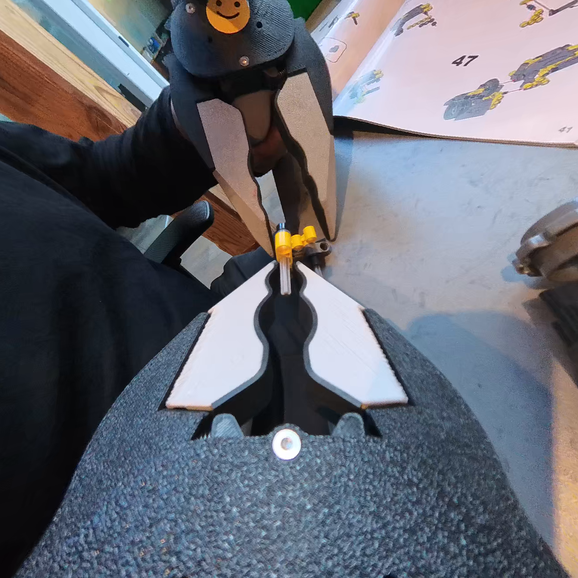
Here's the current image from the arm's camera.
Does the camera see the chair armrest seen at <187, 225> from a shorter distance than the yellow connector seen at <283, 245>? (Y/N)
N

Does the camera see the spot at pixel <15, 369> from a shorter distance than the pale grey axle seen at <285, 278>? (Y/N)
N

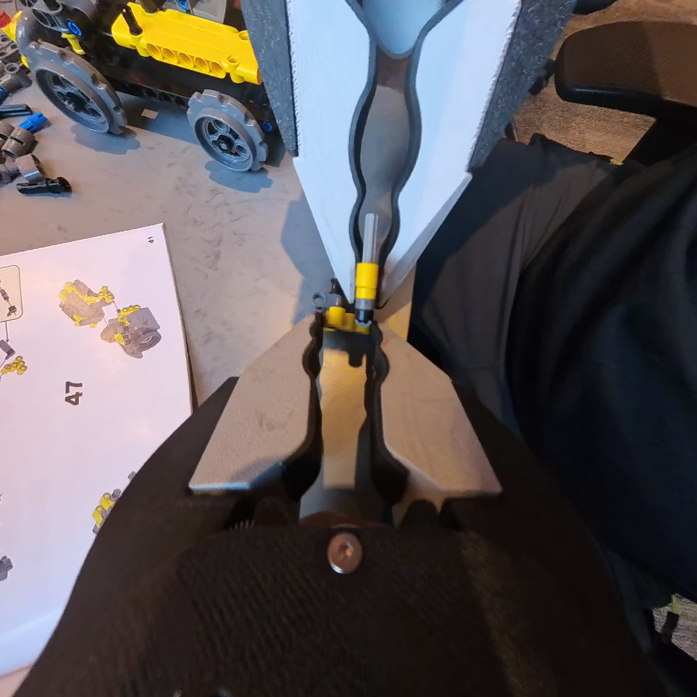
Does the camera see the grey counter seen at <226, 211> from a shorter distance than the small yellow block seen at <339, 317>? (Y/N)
N

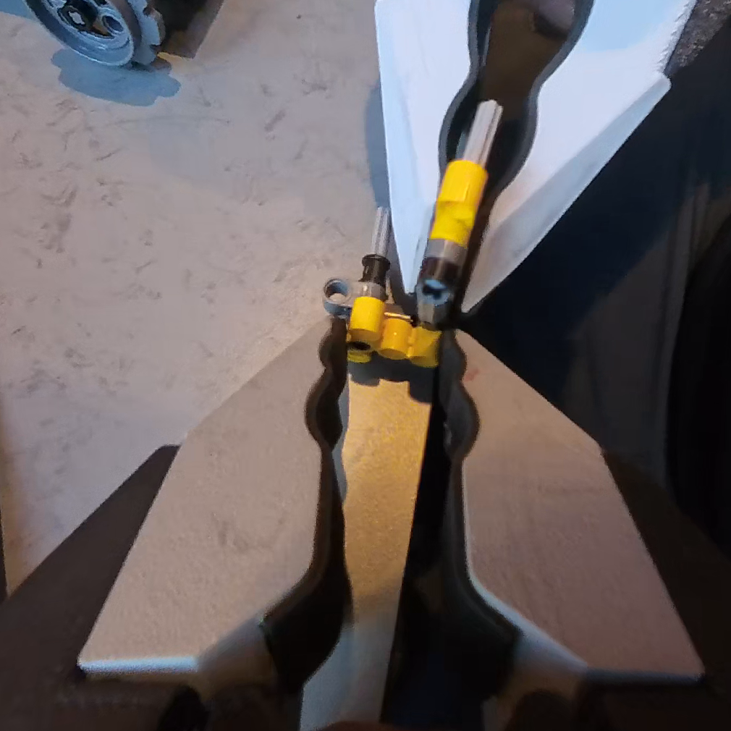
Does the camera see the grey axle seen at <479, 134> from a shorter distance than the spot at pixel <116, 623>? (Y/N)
N

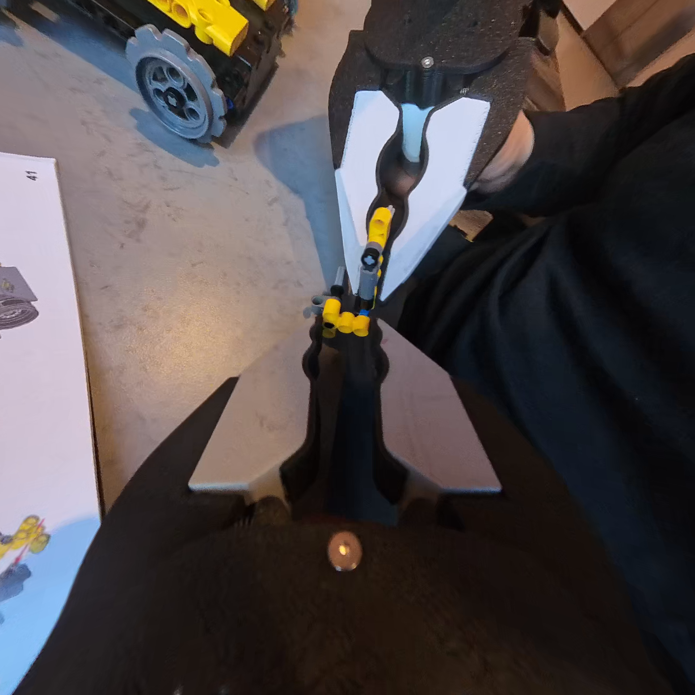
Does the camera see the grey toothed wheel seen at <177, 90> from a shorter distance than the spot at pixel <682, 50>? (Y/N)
Y

